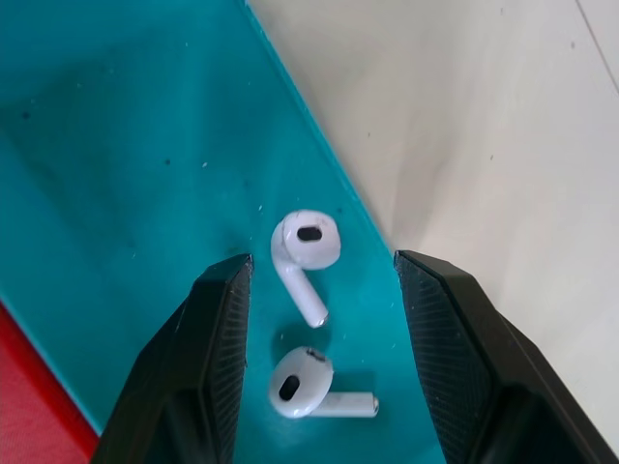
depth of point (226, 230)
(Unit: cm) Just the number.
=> 12.8
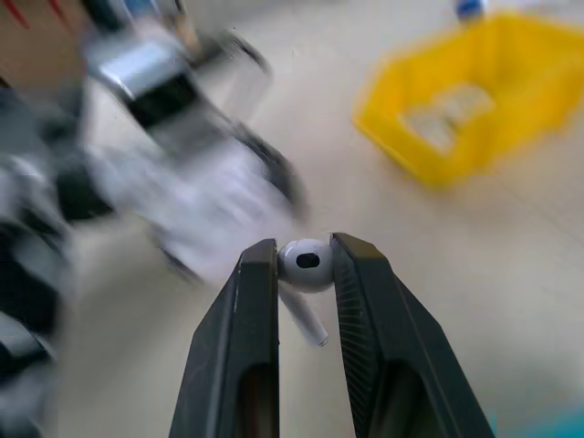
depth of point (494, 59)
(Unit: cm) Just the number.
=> 38.1
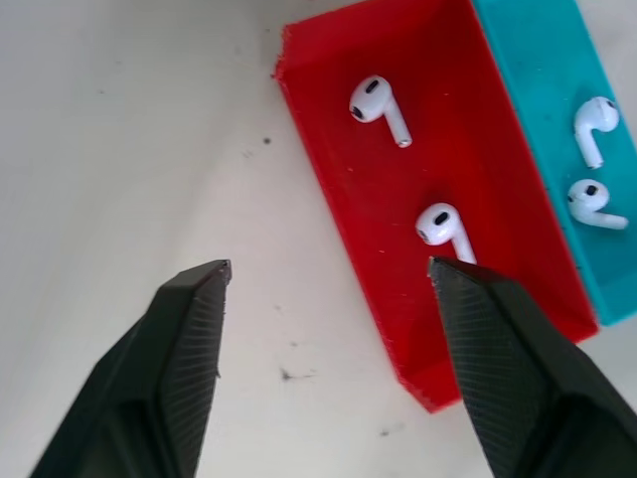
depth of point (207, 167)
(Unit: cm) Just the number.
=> 20.0
